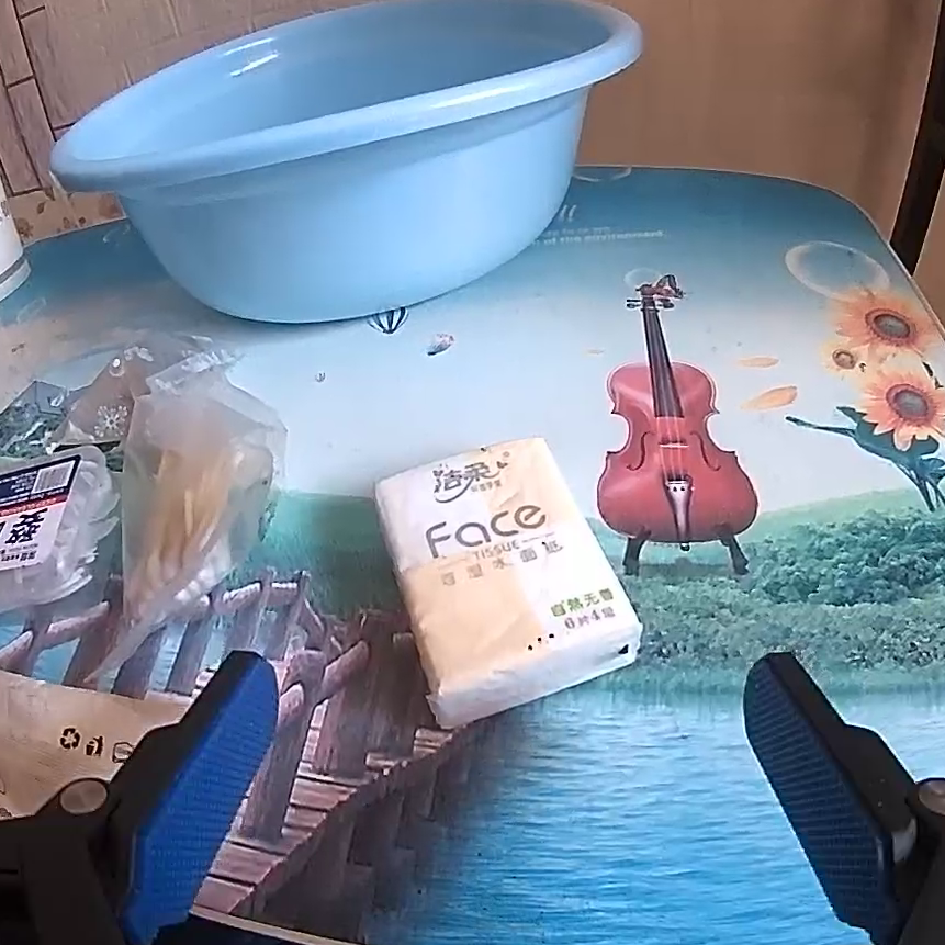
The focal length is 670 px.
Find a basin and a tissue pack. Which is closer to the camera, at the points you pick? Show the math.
Basin: at (335, 203), depth ≈ 19.5 cm
Tissue pack: at (505, 576), depth ≈ 14.8 cm
Comparison: 14.8 < 19.5
Closer to the camera: tissue pack
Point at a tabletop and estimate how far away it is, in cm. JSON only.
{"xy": [730, 774], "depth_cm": 13.4}
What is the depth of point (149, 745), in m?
0.080
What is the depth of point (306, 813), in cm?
13.5
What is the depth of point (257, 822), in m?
0.133
